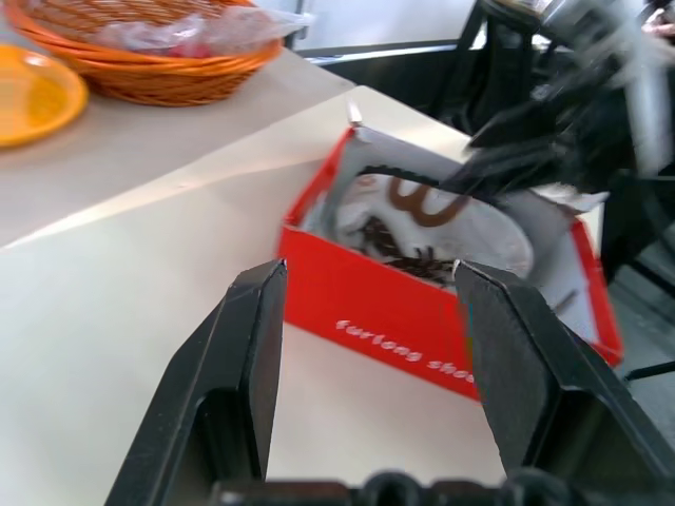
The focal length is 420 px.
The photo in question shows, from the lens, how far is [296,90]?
1.728ft

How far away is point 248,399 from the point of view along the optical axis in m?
0.060

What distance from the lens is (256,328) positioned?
0.068 metres

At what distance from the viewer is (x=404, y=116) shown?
1.825 ft

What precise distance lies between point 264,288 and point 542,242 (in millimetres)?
299

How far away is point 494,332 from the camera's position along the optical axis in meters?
0.078

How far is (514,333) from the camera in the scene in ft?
0.229

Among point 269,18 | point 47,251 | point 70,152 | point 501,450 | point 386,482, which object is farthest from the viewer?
point 269,18

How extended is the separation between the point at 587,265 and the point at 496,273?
23.6 cm

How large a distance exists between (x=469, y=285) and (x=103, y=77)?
420 mm

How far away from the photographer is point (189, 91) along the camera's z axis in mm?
413

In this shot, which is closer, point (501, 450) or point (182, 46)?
point (501, 450)

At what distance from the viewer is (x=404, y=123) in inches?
21.15

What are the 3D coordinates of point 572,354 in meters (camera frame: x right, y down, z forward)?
(0.036, 0.016, 0.063)

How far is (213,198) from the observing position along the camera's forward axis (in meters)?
0.330

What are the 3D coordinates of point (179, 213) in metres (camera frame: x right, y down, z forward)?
(-0.117, -0.030, 0.308)

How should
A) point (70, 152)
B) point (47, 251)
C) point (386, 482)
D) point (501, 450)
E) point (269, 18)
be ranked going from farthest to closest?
point (269, 18)
point (70, 152)
point (47, 251)
point (501, 450)
point (386, 482)

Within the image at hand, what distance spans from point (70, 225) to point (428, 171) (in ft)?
0.842

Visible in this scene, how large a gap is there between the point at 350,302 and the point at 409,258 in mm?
83

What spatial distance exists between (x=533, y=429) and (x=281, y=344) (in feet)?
0.164

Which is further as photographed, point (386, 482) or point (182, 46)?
point (182, 46)

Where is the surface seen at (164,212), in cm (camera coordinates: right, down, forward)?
(-12.7, -3.0, 30.5)

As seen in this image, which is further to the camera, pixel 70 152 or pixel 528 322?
pixel 70 152
